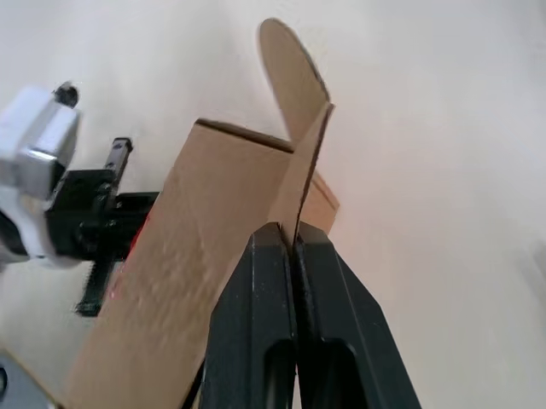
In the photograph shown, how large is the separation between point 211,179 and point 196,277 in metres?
0.042

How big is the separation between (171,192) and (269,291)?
0.105m

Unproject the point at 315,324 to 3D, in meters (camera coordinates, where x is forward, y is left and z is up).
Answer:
(0.058, -0.008, -0.021)

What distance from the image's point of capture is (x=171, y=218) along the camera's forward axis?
0.151 meters

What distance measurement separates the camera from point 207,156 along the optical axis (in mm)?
152

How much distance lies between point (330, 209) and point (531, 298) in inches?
4.36

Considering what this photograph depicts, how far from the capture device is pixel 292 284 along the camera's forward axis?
0.071 meters

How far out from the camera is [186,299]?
0.136 meters

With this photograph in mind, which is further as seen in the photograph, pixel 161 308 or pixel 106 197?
pixel 106 197

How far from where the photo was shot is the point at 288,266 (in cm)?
6.9

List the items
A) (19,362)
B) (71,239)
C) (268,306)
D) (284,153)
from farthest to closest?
1. (19,362)
2. (71,239)
3. (284,153)
4. (268,306)

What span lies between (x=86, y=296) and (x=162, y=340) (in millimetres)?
86

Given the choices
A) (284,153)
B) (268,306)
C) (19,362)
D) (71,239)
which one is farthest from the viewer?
(19,362)

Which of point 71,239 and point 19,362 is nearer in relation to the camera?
point 71,239

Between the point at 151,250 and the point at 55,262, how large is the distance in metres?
0.092

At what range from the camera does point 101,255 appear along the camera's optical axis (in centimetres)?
20.2

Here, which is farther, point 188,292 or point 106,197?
point 106,197

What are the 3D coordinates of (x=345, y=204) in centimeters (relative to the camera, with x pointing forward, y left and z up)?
(20.9, -4.8, -0.1)

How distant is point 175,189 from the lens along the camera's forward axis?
0.155 m

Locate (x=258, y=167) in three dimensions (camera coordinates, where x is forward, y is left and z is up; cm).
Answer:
(13.9, 0.4, 1.5)

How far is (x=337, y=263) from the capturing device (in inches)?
2.74

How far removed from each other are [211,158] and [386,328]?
0.111 m

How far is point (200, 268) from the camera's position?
137mm
